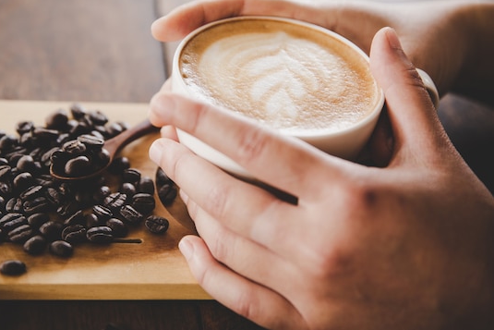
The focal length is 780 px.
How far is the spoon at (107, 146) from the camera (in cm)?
43.4
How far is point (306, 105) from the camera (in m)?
0.354
